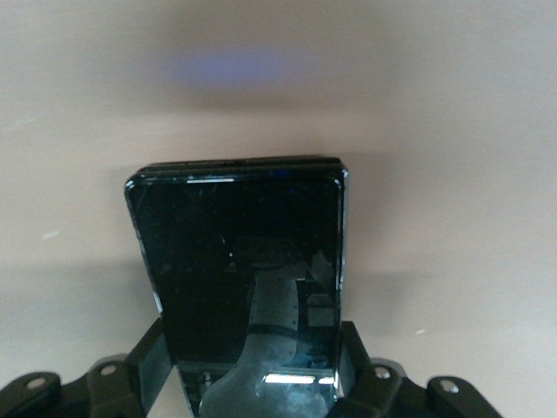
Q: What's the depth to the black phone at (239, 261)?
1) 7.8 cm 2) 18.3 cm 3) 28.1 cm 4) 11.9 cm
A: 4
Q: From where the camera is, is the point at (325, 91) the more distant one compared to the point at (273, 378)?
1) Yes 2) No
A: 2
Q: If I'm looking through this camera, how far away is the point at (104, 64)?
1) 10.2 cm 2) 4.8 cm
A: 1
Q: How far does the point at (407, 246) lie from the point of view of this shot?
1) 13.5 cm 2) 44.4 cm 3) 24.5 cm 4) 7.4 cm
A: 1
Q: what is distance of the point at (169, 27) to the camera
1) 39.3 cm 2) 19.5 cm 3) 9.7 cm 4) 4.8 cm
A: 3
Q: What's the camera's distance to the point at (345, 225)?
1) 45.6 cm 2) 91.9 cm 3) 11.2 cm 4) 22.7 cm
A: 3
Q: What's the camera's distance to the point at (244, 231)?
1) 1.6 cm 2) 11.4 cm 3) 5.9 cm 4) 3.1 cm
A: 2
Q: Determine the distance from the point at (407, 246) to the black phone at (239, 261).
1) 1.8 cm 2) 6.7 cm 3) 13.1 cm 4) 3.5 cm
A: 2
